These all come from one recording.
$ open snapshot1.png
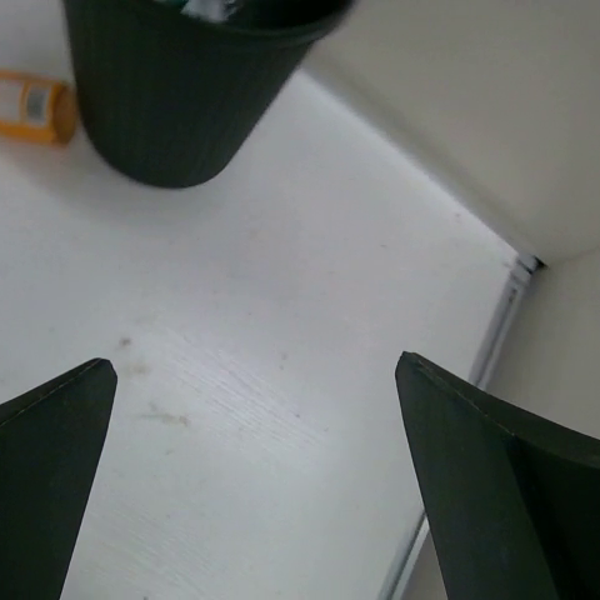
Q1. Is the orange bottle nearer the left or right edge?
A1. left

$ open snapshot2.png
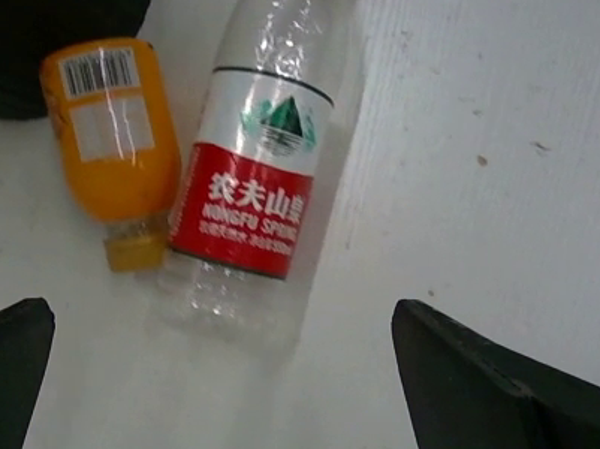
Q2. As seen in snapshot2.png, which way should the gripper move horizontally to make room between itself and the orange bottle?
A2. right

